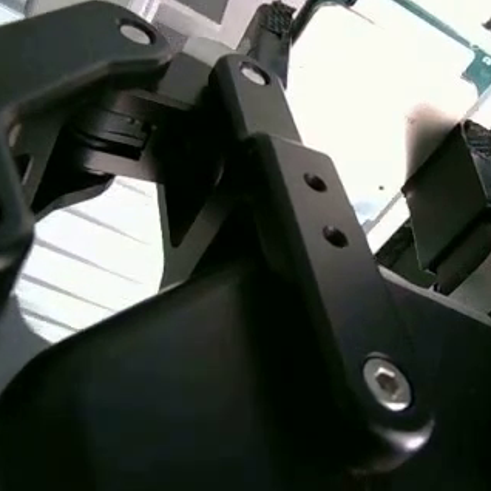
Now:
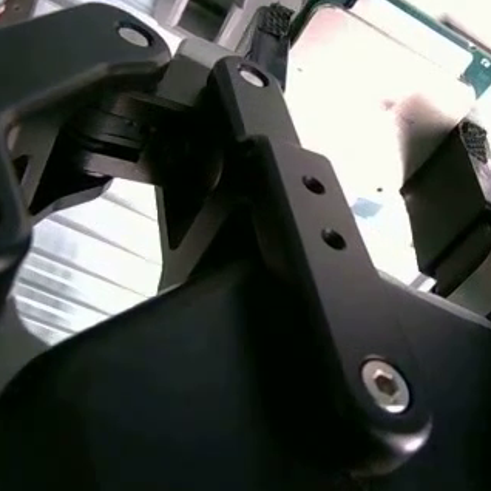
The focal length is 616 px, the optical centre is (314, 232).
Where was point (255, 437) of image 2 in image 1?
on the gripper
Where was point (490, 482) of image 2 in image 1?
on the gripper
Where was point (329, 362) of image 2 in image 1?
on the gripper
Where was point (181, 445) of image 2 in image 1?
on the gripper
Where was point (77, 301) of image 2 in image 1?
out of view
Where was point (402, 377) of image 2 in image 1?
on the gripper
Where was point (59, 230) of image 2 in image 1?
out of view
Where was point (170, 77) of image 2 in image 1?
on the gripper
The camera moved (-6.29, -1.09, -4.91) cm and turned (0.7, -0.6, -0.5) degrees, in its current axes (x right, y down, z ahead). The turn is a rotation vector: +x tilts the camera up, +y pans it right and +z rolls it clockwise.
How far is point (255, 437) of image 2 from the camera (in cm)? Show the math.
Same point in image 1: it moves with the camera, so can't triangulate
Estimated depth ~ 6.6 cm
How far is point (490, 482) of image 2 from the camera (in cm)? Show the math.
Same point in image 1: it moves with the camera, so can't triangulate
Estimated depth ~ 7.7 cm
